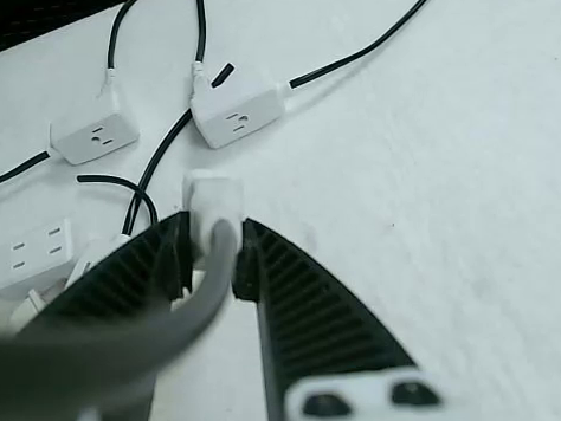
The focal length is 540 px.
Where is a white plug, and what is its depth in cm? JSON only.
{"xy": [38, 258], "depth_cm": 28.3}
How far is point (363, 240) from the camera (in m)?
0.256
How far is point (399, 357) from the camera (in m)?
0.085
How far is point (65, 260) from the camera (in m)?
0.277
